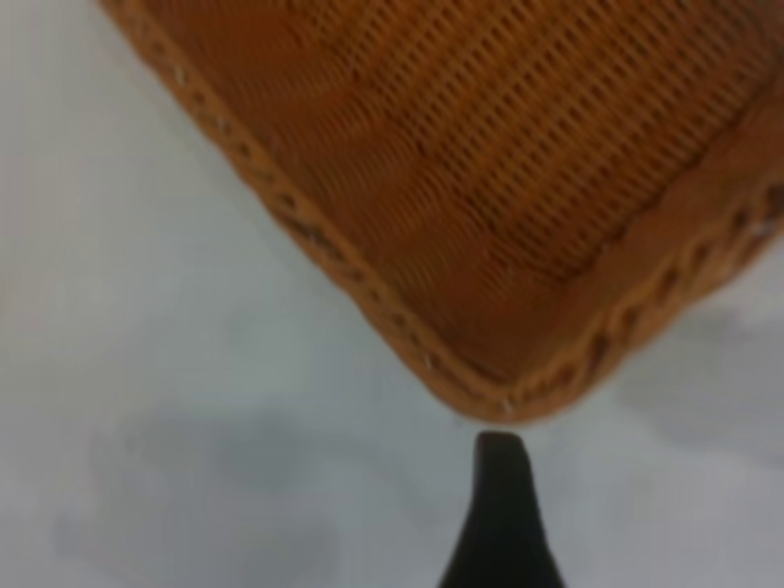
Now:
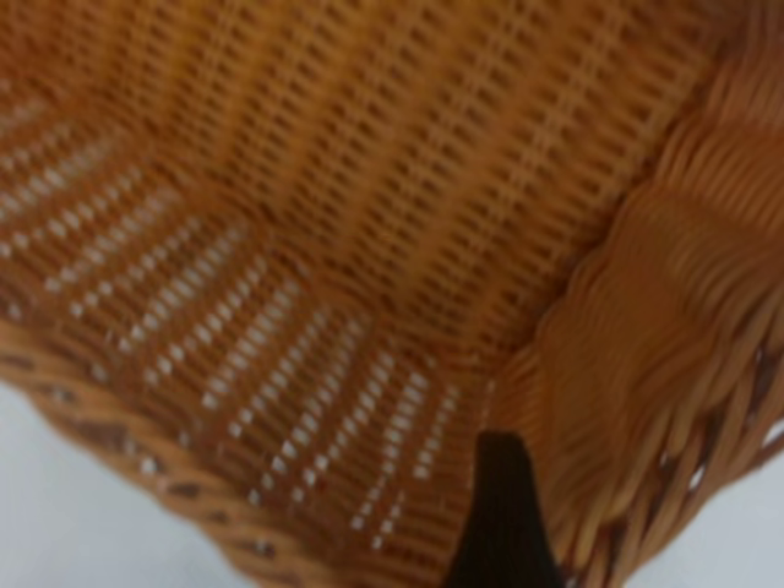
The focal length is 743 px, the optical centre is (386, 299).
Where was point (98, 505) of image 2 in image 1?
[227, 349]
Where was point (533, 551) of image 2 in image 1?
on the gripper
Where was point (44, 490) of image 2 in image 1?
[189, 331]
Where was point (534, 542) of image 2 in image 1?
on the gripper
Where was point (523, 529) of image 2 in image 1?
on the gripper
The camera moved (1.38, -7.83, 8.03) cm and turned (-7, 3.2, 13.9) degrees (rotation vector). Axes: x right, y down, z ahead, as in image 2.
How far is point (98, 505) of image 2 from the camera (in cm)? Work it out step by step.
Match in image 1: (227, 349)
Lens distortion: small
With the camera's turn undone = (227, 349) rotated by (7, -3.2, -13.9) degrees = (190, 301)
Shift in y = 301 - 505 = -204 px
Pixels from centre = 301 - 299 = 2 px
Depth = (focal length · move down - pixels from centre · move ahead) / shift = (743 · (-7.83) - 2 · 8.03) / (-204) = (-5817.69 - 16.06) / (-204) = -5833.75 / (-204) = 28.6 cm
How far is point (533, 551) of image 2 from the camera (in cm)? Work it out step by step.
Match in image 1: it moves with the camera, so can't triangulate
Depth by eye ≈ 9.0 cm
